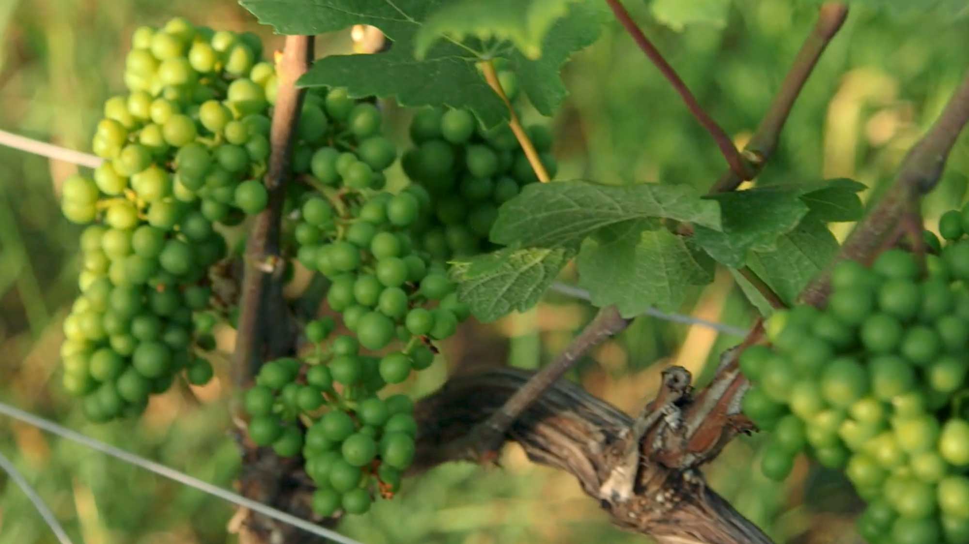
Is the breadth of the cluster of tiny grapes @ (366,312) smaller than 0.03 metres? Reply YES or NO.
NO.
Tell me how long the cluster of tiny grapes @ (366,312) is, end to end.
0.157 metres.
i need the depth for the grape leaf @ (592,211)
0.568 metres.
Find the distance between the cluster of tiny grapes @ (366,312) and the camera.
0.643 metres.
The grape leaf @ (592,211) to the cluster of tiny grapes @ (366,312), how far?
0.116 metres.
